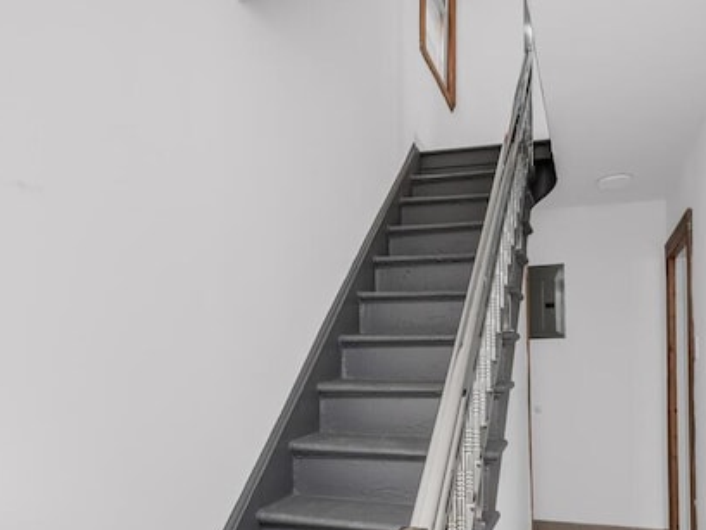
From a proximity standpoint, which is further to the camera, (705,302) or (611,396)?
(611,396)

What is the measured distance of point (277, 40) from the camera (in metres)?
2.73

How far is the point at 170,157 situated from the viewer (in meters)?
1.98

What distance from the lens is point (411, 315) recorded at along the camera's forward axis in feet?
10.7

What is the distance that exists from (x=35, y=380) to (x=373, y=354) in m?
1.83

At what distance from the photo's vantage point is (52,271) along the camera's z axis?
1.51m

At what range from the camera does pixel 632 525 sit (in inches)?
197

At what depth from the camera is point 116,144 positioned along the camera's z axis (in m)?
1.75

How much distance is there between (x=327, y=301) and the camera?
10.2ft

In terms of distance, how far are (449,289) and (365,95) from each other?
4.03 ft

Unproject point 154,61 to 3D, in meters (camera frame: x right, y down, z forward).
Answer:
(-0.58, -0.59, 1.93)

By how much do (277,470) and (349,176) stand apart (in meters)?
1.67

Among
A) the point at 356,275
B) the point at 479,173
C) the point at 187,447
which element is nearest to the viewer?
the point at 187,447

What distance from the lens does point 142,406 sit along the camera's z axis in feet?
5.85

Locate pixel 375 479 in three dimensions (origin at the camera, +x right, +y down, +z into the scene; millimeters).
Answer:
(88, 843, 2443)

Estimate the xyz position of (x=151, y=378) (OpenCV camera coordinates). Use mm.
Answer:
(-583, 331, 1826)

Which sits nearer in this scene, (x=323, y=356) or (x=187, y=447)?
(x=187, y=447)

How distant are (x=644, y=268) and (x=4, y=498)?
5031 millimetres

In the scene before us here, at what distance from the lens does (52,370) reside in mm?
1486

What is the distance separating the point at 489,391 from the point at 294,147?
1355 millimetres

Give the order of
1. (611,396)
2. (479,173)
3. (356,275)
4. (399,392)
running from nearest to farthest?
(399,392) < (356,275) < (479,173) < (611,396)

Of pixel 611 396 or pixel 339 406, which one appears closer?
pixel 339 406

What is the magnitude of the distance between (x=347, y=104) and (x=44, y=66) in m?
2.13
